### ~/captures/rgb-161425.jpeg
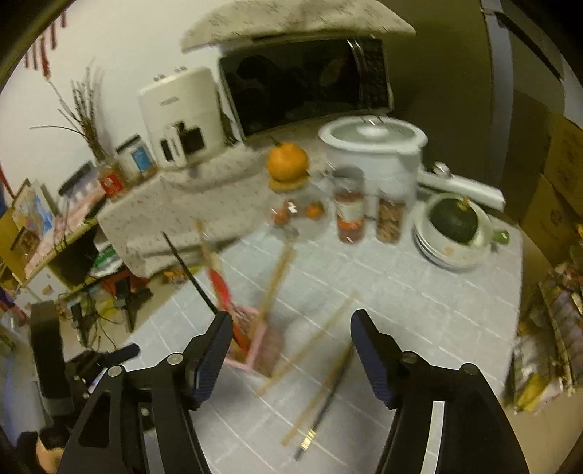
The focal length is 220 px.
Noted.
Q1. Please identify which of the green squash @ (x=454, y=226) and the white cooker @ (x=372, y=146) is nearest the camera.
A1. green squash

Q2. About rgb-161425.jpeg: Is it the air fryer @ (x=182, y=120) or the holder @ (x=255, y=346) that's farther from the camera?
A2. air fryer

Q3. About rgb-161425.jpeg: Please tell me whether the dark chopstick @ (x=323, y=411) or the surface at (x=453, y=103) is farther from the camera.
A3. surface at (x=453, y=103)

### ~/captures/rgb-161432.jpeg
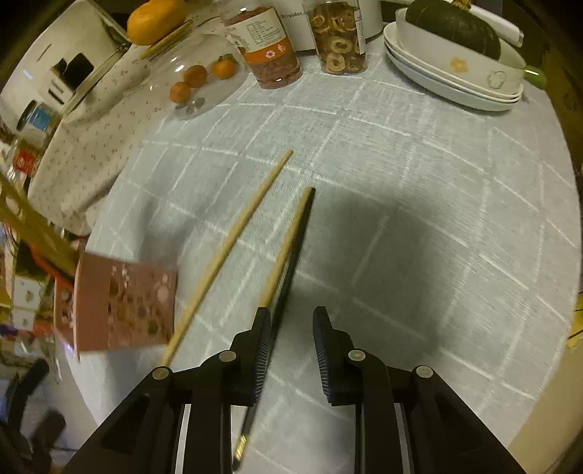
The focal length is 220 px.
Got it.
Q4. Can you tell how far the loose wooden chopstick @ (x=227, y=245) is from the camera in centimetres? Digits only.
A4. 17.0

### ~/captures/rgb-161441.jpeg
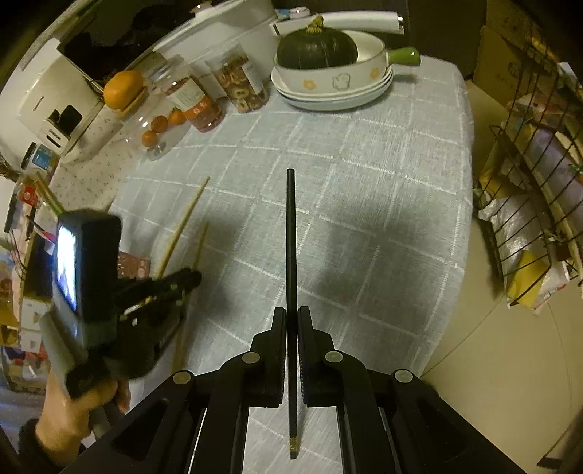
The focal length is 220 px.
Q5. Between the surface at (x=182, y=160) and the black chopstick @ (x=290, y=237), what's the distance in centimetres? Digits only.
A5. 29.7

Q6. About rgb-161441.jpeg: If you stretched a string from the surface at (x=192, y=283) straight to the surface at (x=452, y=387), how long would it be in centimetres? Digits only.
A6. 50.2

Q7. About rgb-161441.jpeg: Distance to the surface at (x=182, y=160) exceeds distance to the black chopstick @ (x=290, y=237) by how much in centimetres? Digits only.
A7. 18.6

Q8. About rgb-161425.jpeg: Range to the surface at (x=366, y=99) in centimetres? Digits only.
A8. 48.4

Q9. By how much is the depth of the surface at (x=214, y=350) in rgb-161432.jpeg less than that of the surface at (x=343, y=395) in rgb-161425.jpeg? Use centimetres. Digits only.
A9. 10.3

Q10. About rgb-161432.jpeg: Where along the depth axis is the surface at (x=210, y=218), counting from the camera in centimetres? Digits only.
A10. 18.4

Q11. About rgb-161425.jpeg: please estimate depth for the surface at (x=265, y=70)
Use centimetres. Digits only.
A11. 38.6

